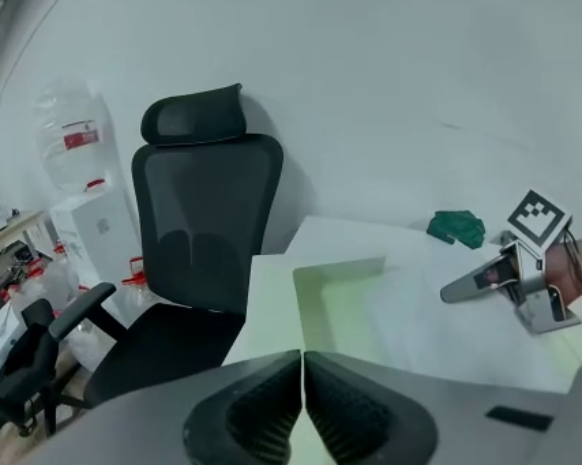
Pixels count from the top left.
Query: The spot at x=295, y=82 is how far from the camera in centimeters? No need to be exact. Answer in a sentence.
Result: It's roughly 51 cm from the lens.
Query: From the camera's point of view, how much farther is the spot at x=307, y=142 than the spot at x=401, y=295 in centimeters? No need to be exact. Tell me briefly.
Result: 26 cm behind.
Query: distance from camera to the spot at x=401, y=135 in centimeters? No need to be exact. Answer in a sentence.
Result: I'd estimate 51 cm.
